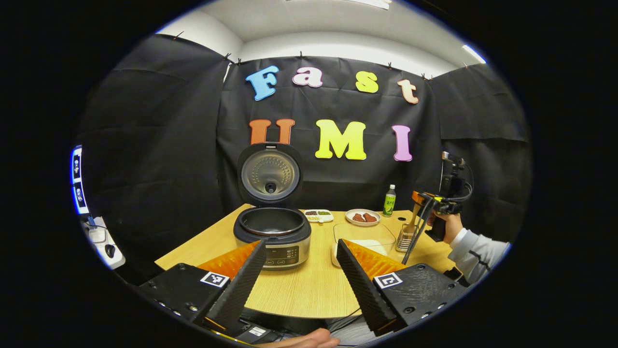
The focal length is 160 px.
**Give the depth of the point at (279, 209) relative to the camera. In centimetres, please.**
Roughly 51.8 centimetres.

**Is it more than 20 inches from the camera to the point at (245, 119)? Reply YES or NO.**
YES

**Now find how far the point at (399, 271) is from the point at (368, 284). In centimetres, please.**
Roughly 2.2 centimetres.

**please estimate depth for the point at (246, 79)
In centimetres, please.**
Maybe 89.3 centimetres.

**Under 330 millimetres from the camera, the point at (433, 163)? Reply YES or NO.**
NO

